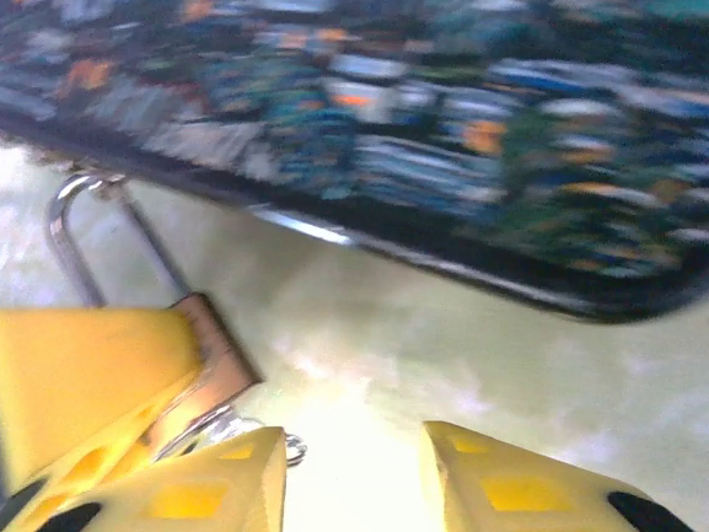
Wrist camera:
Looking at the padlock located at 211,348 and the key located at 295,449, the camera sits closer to the padlock.
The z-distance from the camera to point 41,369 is nine centimetres.
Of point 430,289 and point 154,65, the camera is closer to point 154,65.
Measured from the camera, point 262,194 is seven centimetres away.
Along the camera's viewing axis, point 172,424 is ten centimetres out.
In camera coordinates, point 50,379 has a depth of nine centimetres.
